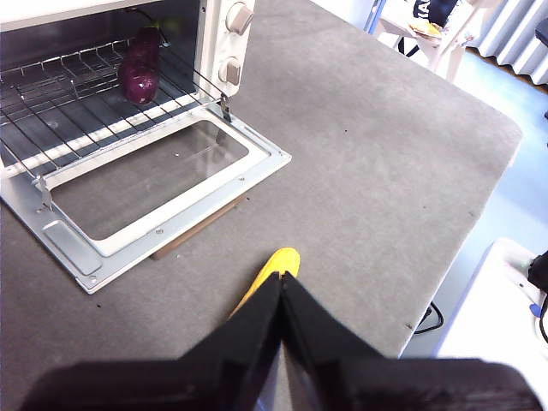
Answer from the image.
**Can you tell how far the eggplant is from the camera?
A: 44.7 centimeters B: 96.7 centimeters C: 209.3 centimeters D: 20.6 centimeters**
A

**What lateral and vertical jog brings the TCP onto the line toward the eggplant?
A: 16.3 centimeters to the left; 5.8 centimeters up B: 16.3 centimeters to the right; 5.8 centimeters up C: 16.3 centimeters to the right; 5.8 centimeters down D: 16.3 centimeters to the left; 5.8 centimeters down**
A

